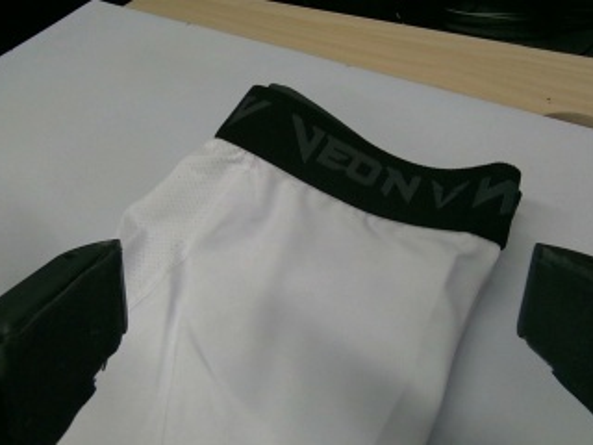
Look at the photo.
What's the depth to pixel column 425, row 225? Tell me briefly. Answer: Around 0.174 metres.
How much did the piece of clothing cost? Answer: I can't tell its price from the photo.
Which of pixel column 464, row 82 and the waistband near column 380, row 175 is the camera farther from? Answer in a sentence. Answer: It's pixel column 464, row 82.
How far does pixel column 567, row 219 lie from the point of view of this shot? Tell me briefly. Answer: Somewhere near 0.187 metres.
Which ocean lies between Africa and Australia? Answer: The Indian Ocean
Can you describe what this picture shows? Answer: A white garment with a black lettered waistband lies on a pale surface, with the two dark jaws of a gripper on either side of it.
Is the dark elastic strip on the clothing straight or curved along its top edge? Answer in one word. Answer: Curved
